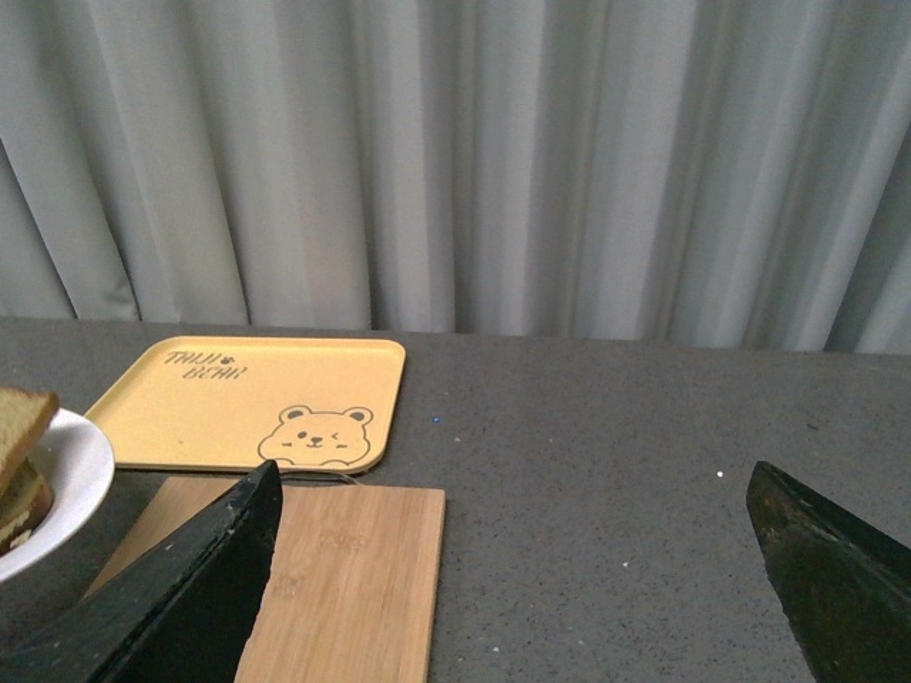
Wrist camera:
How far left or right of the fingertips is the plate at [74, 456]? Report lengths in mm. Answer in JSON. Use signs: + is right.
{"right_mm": -263}
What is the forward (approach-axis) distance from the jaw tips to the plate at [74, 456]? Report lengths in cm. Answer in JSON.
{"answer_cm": 21.1}
